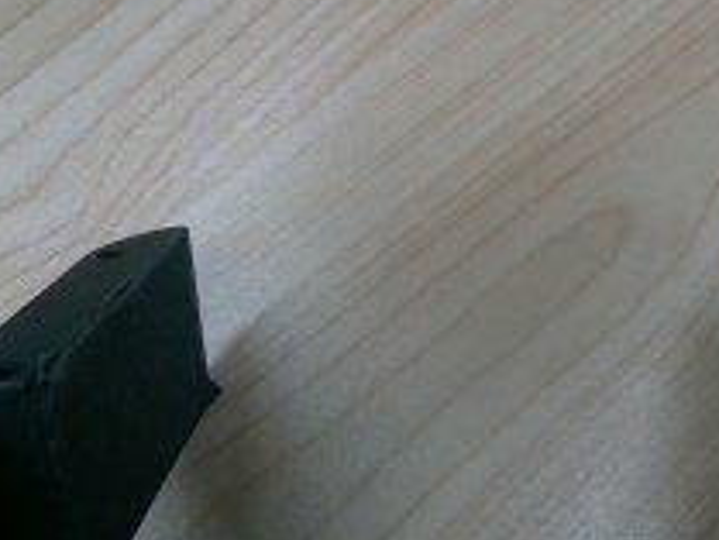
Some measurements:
1. How far is point (x=431, y=173) from where the picture was taken?
120 millimeters
2. Report the depth value at point (x=562, y=328).
107 millimeters
3. From where this photo was taken, how far away is point (x=706, y=266)?
109 millimeters
4. Could you check which is nearer to the camera, point (x=641, y=510) or point (x=15, y=242)?
point (x=641, y=510)
5. How distant is point (x=641, y=510) from point (x=562, y=328)?
28 millimeters
